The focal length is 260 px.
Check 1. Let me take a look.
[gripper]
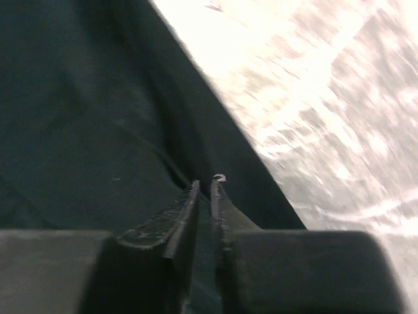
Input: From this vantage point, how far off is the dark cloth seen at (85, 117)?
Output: approx. 7.7 inches
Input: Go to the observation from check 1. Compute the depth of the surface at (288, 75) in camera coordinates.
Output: approx. 7.4 inches
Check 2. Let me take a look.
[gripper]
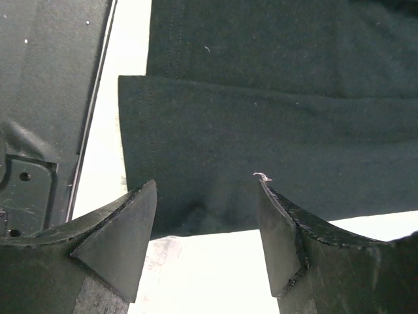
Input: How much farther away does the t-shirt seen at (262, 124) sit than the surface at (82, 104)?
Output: approx. 1.3 inches
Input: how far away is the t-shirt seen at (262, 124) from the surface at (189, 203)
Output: approx. 3.2 inches
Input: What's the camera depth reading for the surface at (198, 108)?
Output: approx. 7.0 inches
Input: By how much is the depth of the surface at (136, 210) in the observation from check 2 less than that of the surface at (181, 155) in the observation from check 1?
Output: 3.2 inches
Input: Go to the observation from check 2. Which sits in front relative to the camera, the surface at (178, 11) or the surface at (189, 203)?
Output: the surface at (178, 11)
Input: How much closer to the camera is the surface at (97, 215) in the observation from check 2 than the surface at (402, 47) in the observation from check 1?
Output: 3.3 inches
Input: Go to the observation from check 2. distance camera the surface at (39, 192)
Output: approx. 6.6 inches
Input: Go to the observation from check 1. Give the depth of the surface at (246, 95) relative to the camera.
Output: approx. 7.6 inches
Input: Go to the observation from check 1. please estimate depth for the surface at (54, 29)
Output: approx. 7.1 inches
